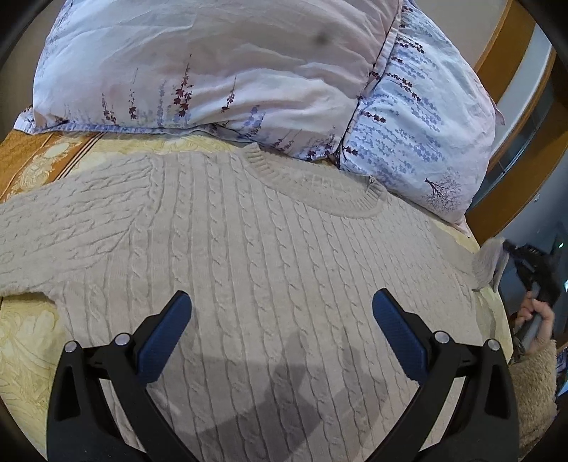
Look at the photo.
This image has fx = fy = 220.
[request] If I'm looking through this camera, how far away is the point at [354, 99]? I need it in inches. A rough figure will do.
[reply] about 11 inches
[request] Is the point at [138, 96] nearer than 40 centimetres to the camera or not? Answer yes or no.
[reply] yes
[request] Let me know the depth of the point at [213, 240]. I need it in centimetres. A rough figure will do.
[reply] about 16 centimetres
